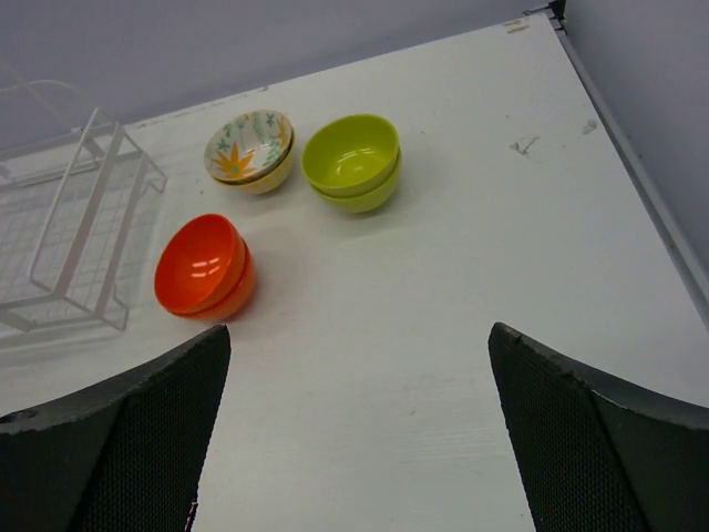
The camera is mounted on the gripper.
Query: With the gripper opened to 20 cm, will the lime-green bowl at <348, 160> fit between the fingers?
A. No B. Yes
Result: B
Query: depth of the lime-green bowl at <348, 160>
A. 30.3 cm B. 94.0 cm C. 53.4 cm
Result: C
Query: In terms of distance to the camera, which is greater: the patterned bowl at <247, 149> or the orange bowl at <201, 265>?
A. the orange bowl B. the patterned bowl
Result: B
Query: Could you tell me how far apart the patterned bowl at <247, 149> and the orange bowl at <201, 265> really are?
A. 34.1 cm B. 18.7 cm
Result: B
